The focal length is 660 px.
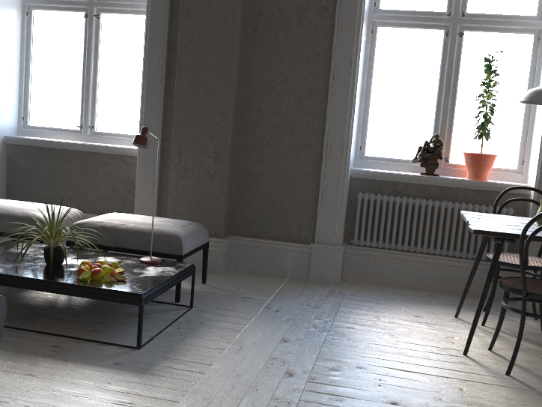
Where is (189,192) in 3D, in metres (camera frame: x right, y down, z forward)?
(-0.64, -0.09, 5.18)

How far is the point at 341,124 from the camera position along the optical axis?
16.6ft

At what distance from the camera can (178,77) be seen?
510cm

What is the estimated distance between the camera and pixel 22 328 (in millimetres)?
3552

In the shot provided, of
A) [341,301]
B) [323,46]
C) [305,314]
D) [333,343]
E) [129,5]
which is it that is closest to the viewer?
[333,343]

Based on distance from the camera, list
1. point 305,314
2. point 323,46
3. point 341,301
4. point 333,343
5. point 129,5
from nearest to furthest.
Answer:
point 333,343 < point 305,314 < point 341,301 < point 323,46 < point 129,5

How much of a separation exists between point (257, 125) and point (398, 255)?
59.6 inches

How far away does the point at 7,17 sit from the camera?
573cm

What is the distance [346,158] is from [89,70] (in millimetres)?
2465

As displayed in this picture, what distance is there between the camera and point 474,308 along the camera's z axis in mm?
4826

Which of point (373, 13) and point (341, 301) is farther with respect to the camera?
point (373, 13)

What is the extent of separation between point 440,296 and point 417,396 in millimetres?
2082

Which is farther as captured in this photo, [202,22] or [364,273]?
[364,273]

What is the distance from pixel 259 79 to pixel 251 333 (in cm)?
218

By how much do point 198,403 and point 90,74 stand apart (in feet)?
12.6

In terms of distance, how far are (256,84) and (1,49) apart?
7.58ft

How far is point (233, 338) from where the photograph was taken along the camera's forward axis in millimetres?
3717

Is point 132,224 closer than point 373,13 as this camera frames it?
Yes

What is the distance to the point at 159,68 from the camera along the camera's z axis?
5302mm

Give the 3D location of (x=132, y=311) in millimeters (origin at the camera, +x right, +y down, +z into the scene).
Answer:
(-852, 660, 4054)

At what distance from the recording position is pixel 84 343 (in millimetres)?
3438

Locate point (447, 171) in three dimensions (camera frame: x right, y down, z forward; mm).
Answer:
(1404, -257, 5303)

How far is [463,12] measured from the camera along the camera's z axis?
5.15 meters
